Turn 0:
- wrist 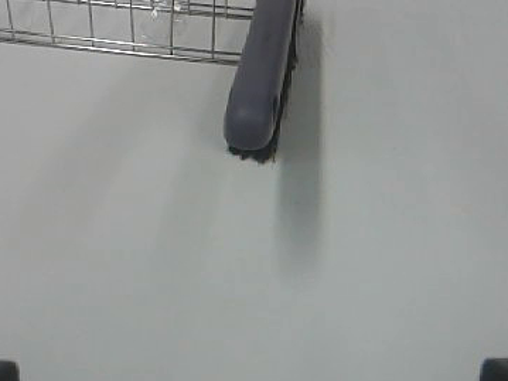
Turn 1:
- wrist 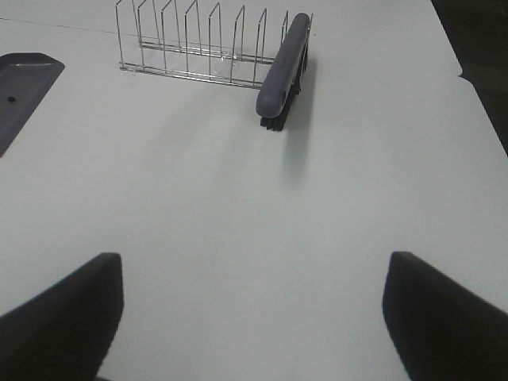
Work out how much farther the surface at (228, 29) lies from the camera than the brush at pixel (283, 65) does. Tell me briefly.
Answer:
It's 28.0 cm farther away.
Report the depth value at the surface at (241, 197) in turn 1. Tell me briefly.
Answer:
The camera is 47.8 cm from the surface at (241, 197) in turn 1.
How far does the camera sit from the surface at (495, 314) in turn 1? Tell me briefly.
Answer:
Maybe 8.4 cm.
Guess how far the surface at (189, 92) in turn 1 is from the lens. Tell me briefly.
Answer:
It's 62.4 cm away.
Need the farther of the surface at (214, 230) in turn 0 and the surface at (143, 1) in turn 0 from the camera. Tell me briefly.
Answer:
The surface at (143, 1) in turn 0 is deeper.
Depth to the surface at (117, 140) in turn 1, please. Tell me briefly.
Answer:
It's roughly 53.5 cm from the lens.
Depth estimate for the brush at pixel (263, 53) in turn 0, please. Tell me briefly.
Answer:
About 49.6 cm.
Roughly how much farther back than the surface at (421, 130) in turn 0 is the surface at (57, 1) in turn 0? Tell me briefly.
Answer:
Approximately 11.6 cm.
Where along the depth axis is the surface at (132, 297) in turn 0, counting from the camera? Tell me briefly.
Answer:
Close to 44.7 cm.
